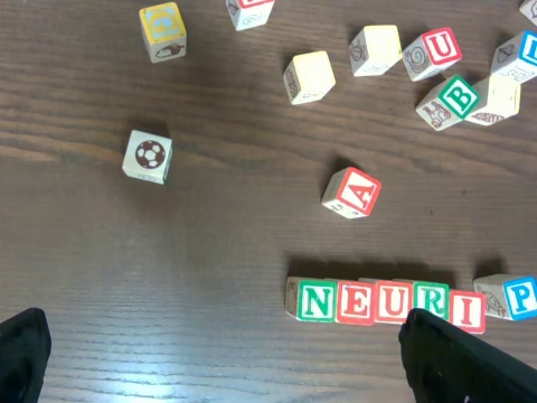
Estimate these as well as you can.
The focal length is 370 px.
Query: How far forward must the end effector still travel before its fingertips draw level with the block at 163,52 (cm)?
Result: Around 24 cm forward.
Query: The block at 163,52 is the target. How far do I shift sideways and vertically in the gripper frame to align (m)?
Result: Aligning the claw with the block at 163,52 in the tool frame takes 0.05 m to the left and 0.05 m up.
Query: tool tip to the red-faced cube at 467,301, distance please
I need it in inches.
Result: About 10 in from the red-faced cube at 467,301.
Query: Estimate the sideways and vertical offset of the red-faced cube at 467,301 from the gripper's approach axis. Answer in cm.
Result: Move 19 cm to the right and 12 cm down.
